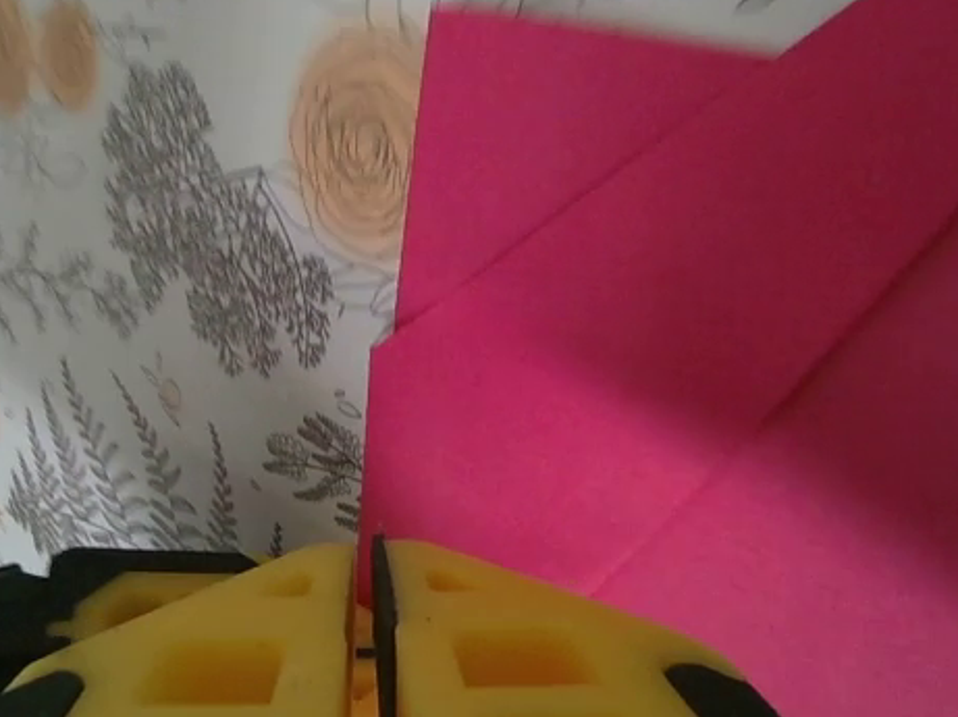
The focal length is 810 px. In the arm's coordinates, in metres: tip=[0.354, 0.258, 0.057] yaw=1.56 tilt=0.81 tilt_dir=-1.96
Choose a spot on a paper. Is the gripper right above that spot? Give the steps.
Paper: pixel (576, 397)
Going straight down, the gripper lands at: (559, 467)
Offset right in the picture ≈ 0.002 m
Offset up in the picture ≈ 0.011 m
Picture right, in the arm's axes = (cos(yaw), sin(yaw)) = (cos(1.56), sin(1.56)) = (0.011, 1.000)
Picture up, in the arm's axes = (-sin(yaw), cos(yaw)) = (-1.000, 0.011)
Move = offset right · picture right + offset up · picture up = 0.002 · (0.011, 1.000) + 0.011 · (-1.000, 0.011) = (-0.011, 0.002) m
Goal = tip + move = (0.354, 0.258) + (-0.011, 0.002) = (0.343, 0.260) m
Distance to move = √((-0.011)² + 0.002²) = 0.011 m
Lined up (within 0.02 m)? 0.011 < 0.02, so yes
